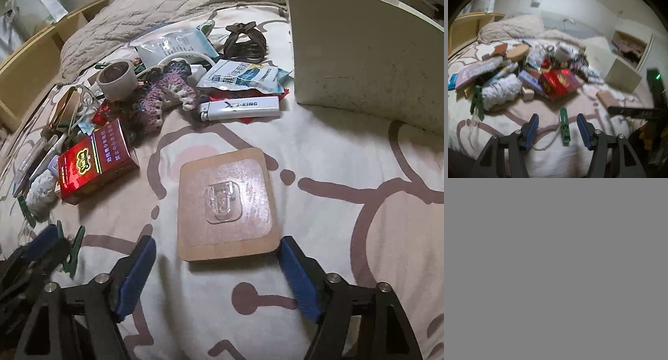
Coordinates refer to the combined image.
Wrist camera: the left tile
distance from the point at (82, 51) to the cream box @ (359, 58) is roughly 29.7 in
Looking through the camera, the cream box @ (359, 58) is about 4.1 in away.
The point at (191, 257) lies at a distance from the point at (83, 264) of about 4.7 in.
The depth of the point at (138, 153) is 7.3 in.
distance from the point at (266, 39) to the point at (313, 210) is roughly 11.8 in
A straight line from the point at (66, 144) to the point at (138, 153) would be 5.6 in long.
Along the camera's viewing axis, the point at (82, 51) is 17.1 in out.
